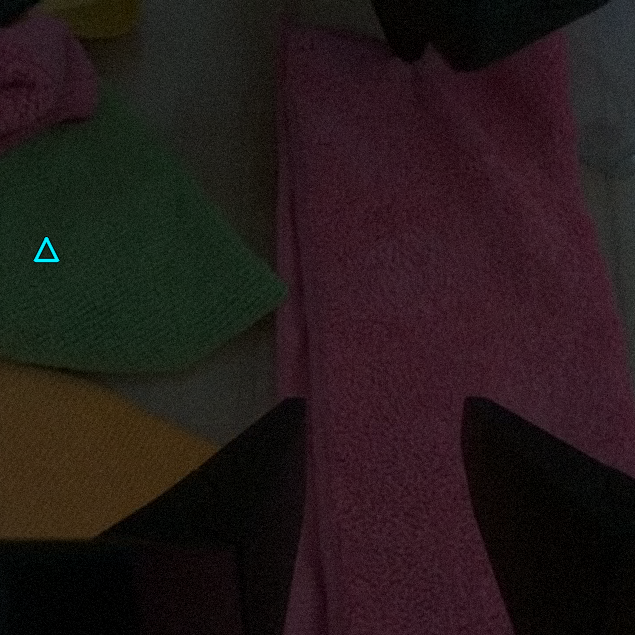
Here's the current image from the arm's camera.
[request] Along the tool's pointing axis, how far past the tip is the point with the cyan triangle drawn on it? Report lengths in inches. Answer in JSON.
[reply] {"answer_in": 3.0}
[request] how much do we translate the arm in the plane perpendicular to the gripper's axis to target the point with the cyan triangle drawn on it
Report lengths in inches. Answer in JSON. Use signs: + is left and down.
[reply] {"left_in": 3.9, "down_in": -0.6}
